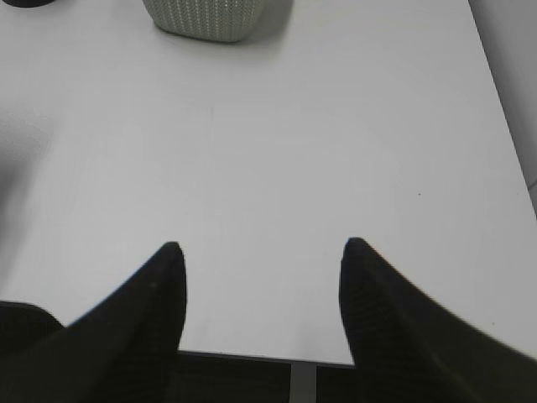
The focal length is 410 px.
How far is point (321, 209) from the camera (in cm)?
37.5
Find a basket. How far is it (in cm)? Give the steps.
Position in the image: (210, 20)
Edges: (153, 20), (257, 20)
Span in pixels = 257 − 153 = 104 px
Actual span ≈ 11.5 cm
Depth = focal length × actual span ÷ span in pixels = 410 × 11.5 ÷ 104 = 45.3 cm
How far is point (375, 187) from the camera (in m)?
0.392
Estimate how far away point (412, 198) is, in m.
0.389
